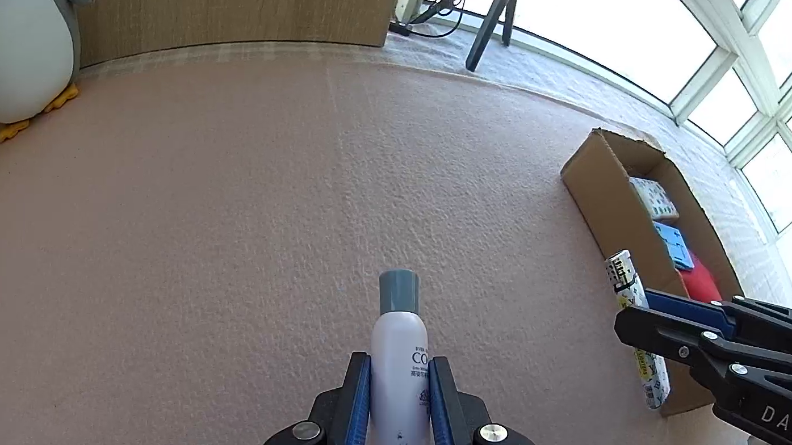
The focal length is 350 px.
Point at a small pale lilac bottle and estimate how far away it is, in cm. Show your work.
Location: (399, 374)
Edges: (370, 370), (428, 369)
Size in the image = √((428 − 370)² + (370 − 369)²) = 58 px
Actual size ≈ 1.9 cm
Depth = focal length × actual size ÷ size in the image = 350 × 1.9 ÷ 58 = 11.5 cm
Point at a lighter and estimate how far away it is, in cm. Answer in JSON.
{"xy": [628, 283], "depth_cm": 13.2}
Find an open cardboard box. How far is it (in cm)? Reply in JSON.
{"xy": [591, 181], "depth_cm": 27.1}
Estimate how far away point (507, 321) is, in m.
0.21
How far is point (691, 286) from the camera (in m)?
0.21
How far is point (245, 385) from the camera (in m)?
0.15
